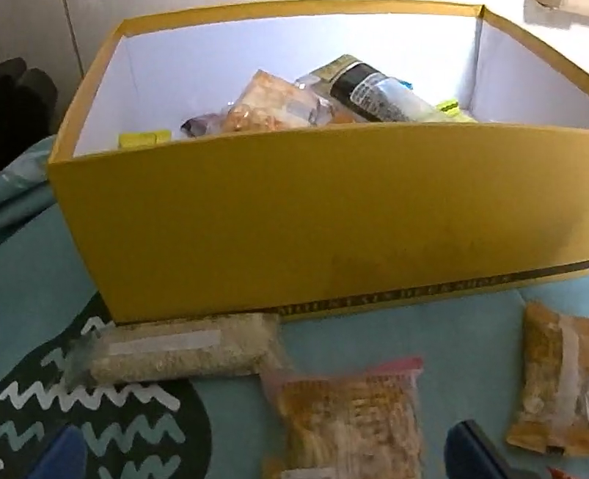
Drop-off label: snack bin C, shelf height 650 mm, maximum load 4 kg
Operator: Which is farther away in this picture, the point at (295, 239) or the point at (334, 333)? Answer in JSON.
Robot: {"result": "point at (334, 333)"}
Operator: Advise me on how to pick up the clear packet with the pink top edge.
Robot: Grip it gently across its sides so that the wrapper doesn't tear and the contents aren't crushed.
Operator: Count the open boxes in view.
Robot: One
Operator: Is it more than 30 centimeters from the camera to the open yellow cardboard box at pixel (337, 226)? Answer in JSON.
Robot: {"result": false}
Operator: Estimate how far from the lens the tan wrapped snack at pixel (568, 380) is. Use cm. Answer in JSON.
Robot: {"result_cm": 18.9}
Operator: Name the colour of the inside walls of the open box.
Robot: White
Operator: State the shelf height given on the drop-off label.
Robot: The shelf height on the label is 650 mm.
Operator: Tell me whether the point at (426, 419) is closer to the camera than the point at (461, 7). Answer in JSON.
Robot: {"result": true}
